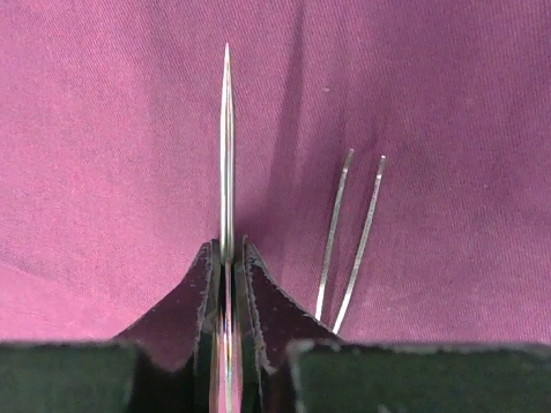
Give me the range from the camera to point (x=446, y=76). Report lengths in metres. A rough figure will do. It's 0.12 m away.
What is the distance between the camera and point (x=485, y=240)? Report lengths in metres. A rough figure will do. Around 0.14 m.
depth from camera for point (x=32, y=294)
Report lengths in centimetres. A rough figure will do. Close to 18 cm.
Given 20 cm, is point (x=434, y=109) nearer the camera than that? Yes
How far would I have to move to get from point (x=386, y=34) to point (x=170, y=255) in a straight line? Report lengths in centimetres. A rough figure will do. I'd say 9 cm.
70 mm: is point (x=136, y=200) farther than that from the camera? Yes
